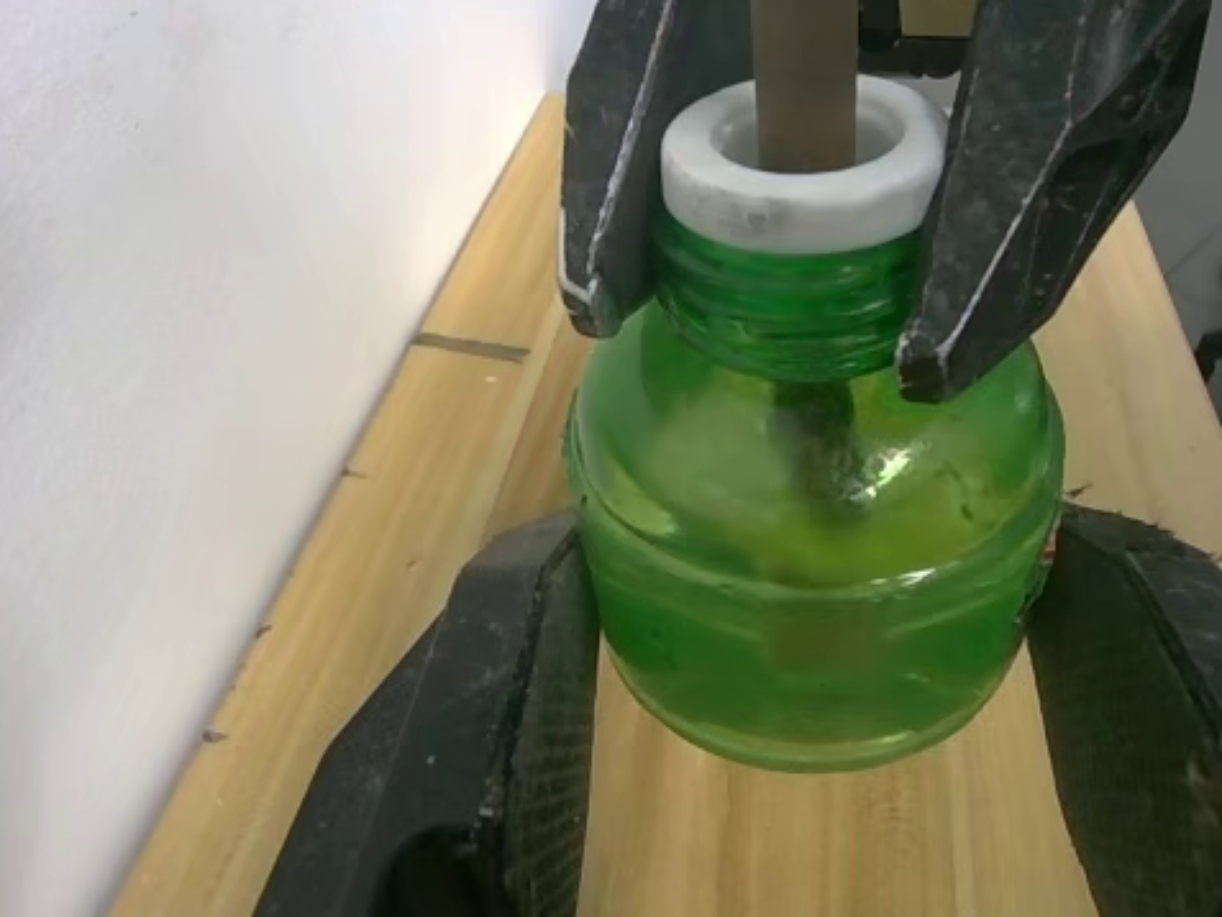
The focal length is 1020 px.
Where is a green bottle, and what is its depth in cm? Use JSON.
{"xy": [815, 549], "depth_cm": 7.6}
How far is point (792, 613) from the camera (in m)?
0.078
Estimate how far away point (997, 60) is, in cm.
7.0
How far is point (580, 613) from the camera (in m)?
0.088
